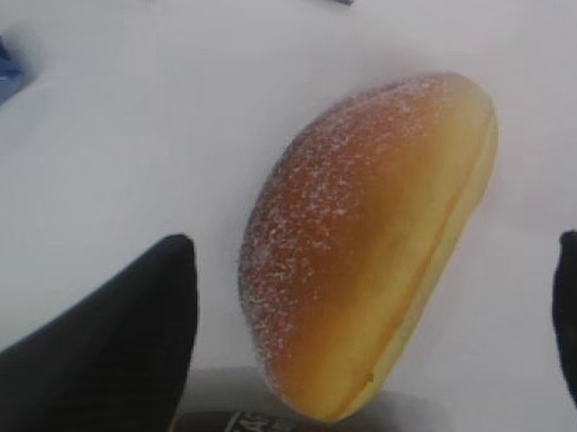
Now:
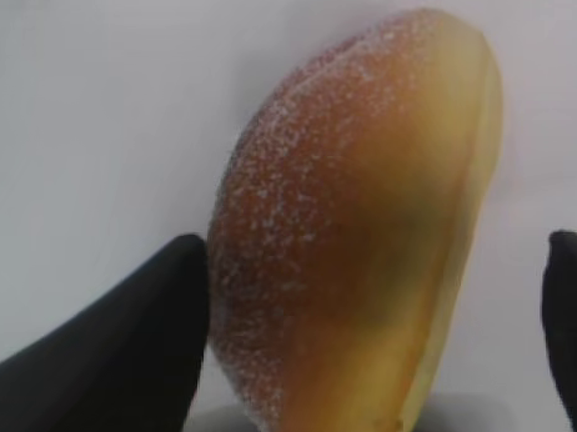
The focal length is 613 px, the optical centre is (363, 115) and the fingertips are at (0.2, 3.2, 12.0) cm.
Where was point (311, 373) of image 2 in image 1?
[317, 316]
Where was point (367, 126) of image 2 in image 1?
[398, 142]
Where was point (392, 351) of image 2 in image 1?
[379, 314]
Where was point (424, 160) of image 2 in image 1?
[433, 175]
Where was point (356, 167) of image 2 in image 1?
[384, 168]
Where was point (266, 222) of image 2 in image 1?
[312, 194]
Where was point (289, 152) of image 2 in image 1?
[339, 149]
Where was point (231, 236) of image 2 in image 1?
[286, 200]
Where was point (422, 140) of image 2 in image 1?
[435, 161]
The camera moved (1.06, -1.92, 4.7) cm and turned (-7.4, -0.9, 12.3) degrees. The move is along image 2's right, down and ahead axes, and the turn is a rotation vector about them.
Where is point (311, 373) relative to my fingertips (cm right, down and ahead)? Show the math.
In image 1: (317, 316)
Lens distortion: small
With the camera's turn undone = (317, 316) rotated by (7.4, 0.9, -12.3) degrees = (362, 236)
Disparity in y = 236 - 373 = -137 px
Pixels from centre = 236 - 115 = 121 px
Depth = (focal length * move down - pixels from centre * move ahead) / disparity = (613 * (-1.92) - 121 * 4.7) / (-137) = (-1176.96 - 568.7) / (-137) = -1745.66 / (-137) = 12.7 cm
Right of the camera = (x - centre x) * depth / focal length = (311 - 363) * 12.7 / 613 = -1.1 cm
Down from the camera = (y - centre y) * depth / focal length = (373 - 115) * 12.7 / 613 = 5.3 cm
Offset = (right, down, depth) - fingertips = (-1.1, 5.3, 12.7) - (0.2, 3.2, 12.0) = (-1.3, 2.1, 0.7) cm
Between the fingers? no
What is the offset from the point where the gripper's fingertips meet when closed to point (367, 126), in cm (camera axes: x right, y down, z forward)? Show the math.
In image 1: (398, 142)
Lens distortion: small
With the camera's turn undone = (398, 142) rotated by (7.4, 0.9, -12.3) degrees = (404, 54)
Disparity in y = 54 - 126 = -72 px
Pixels from centre = 54 - 115 = -61 px
Depth = (focal length * move down - pixels from centre * move ahead) / disparity = (613 * (-1.92) - (-61) * 4.7) / (-72) = (-1176.96 - (-286.7)) / (-72) = -890.26 / (-72) = 12.4 cm
Right of the camera = (x - centre x) * depth / focal length = (367 - 363) * 12.4 / 613 = 0.1 cm
Down from the camera = (y - centre y) * depth / focal length = (126 - 115) * 12.4 / 613 = 0.2 cm
Offset = (right, down, depth) - fingertips = (0.1, 0.2, 12.4) - (0.2, 3.2, 12.0) = (-0.1, -3.0, 0.4) cm
Between the fingers? no
